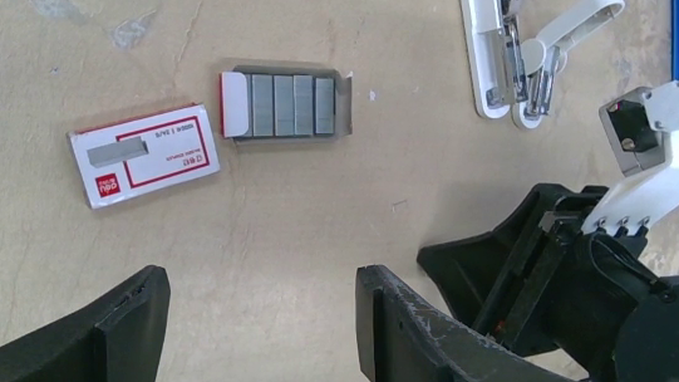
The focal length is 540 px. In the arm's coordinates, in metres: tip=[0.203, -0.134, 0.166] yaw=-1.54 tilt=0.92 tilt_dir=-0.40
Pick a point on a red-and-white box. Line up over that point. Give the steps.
Red-and-white box: at (142, 155)
Where the gripper would land: (139, 226)
Error right in the image: about -0.003 m
Error up in the image: about 0.037 m
Image right, in the arm's axes = (cos(yaw), sin(yaw)) = (cos(-1.54), sin(-1.54)) = (0.031, -1.000)
Image up, in the arm's axes = (-sin(yaw), cos(yaw)) = (1.000, 0.031)
Move = error right * image right + error up * image up = -0.003 * (0.031, -1.000) + 0.037 * (1.000, 0.031) = (0.037, 0.004) m
Target = tip + move = (0.203, -0.134) + (0.037, 0.004) = (0.240, -0.130) m
Length of the move = sqrt(0.037^2 + 0.004^2) = 0.037 m
Already lined up (within 0.02 m)? 0.037 >= 0.02, so no
